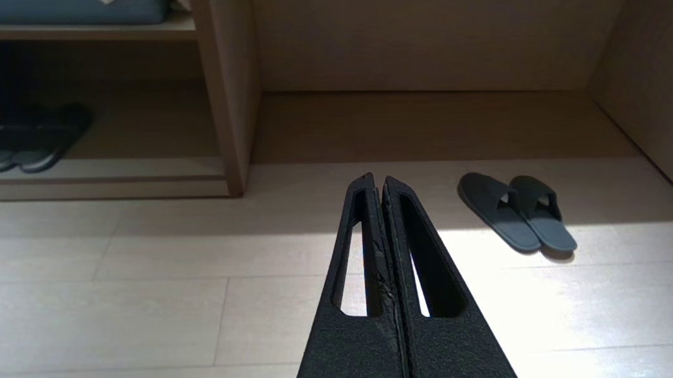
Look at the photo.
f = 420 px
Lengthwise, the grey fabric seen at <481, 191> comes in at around 25.9 centimeters.
